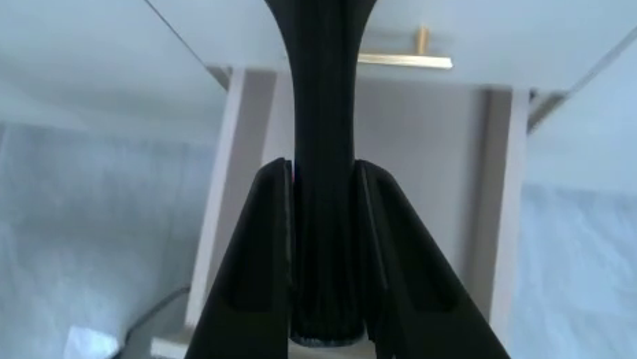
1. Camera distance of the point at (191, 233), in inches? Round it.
roughly 44 in
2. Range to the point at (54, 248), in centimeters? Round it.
roughly 116 cm
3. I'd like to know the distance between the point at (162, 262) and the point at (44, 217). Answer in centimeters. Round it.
roughly 37 cm
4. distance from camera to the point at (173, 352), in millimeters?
roughly 478 mm
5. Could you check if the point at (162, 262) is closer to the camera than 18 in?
no
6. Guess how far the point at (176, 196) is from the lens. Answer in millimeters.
roughly 1136 mm
